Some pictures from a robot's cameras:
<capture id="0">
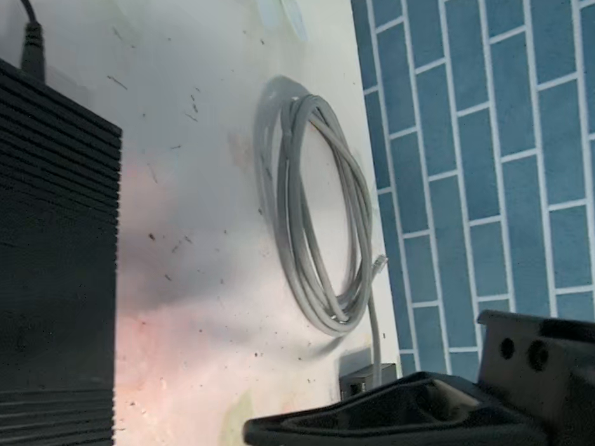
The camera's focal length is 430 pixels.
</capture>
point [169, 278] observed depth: 205 mm
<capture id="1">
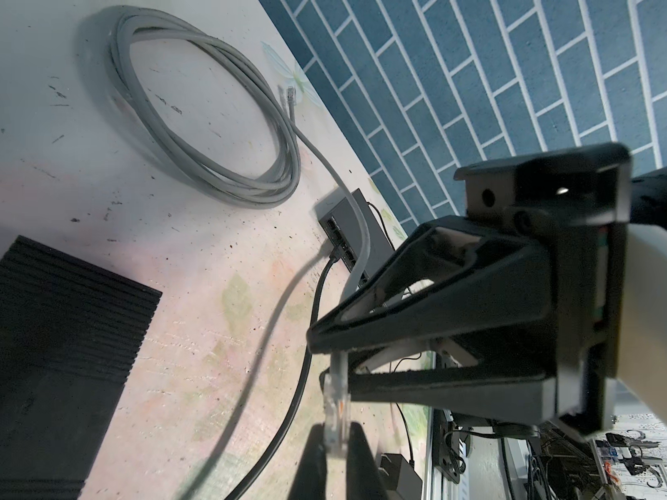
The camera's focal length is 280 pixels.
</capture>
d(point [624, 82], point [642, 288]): 527 mm
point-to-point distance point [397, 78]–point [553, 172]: 481 mm
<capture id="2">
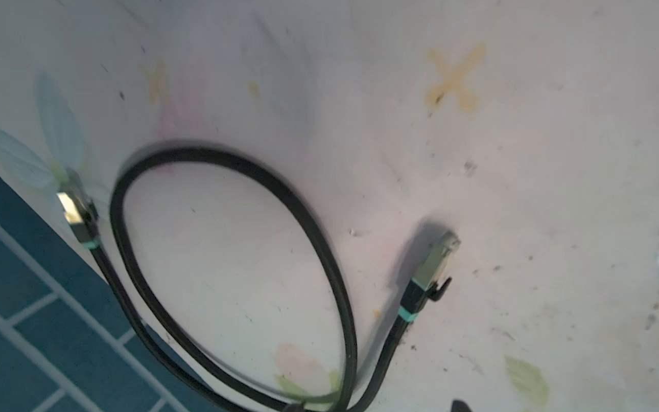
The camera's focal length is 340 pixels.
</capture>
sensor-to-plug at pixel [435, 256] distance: 138 mm
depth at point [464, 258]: 142 mm
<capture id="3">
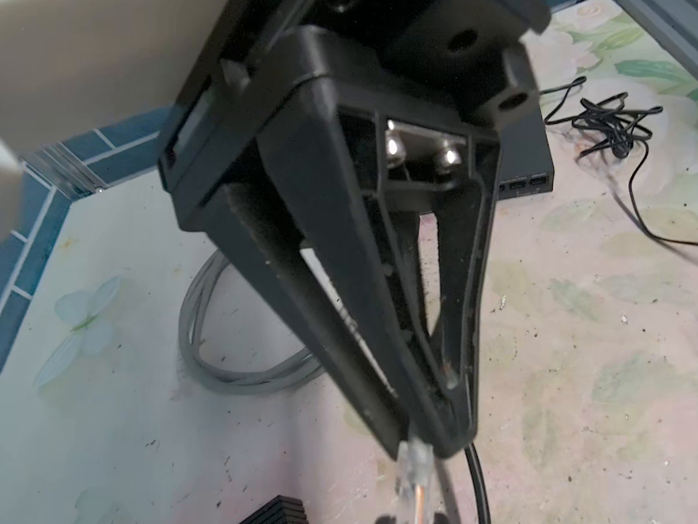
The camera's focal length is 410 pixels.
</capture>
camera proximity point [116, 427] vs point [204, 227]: point [204, 227]
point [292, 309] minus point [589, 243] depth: -186 mm
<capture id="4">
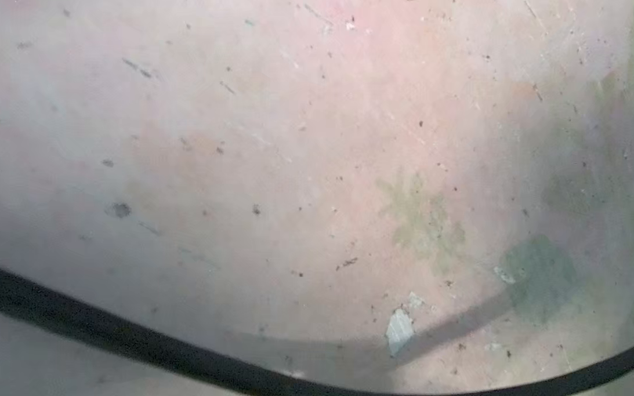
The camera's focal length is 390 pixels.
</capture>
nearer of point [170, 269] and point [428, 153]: point [170, 269]
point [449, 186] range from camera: 117 mm
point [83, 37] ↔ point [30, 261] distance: 40 mm
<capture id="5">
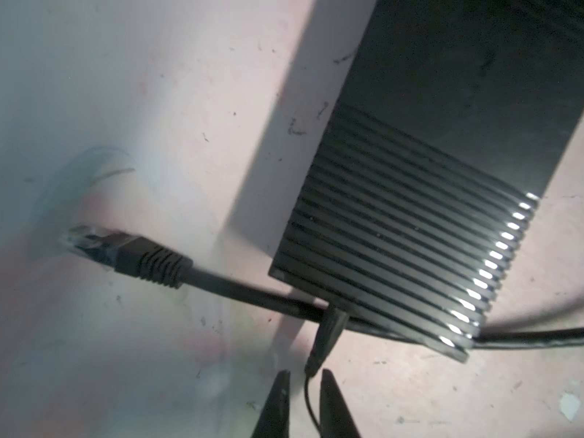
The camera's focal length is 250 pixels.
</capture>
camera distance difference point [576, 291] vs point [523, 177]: 24 mm
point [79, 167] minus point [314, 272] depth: 28 mm
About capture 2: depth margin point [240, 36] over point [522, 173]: 30 mm
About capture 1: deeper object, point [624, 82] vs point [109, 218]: point [624, 82]
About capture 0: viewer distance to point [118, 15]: 212 mm
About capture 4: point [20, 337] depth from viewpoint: 80 mm
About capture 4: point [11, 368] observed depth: 80 mm
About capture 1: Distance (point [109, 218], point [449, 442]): 492 mm
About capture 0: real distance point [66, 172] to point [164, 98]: 102 mm
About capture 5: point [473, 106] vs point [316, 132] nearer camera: point [473, 106]
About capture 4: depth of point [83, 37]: 88 mm
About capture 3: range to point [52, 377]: 428 mm
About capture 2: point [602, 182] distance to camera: 106 mm
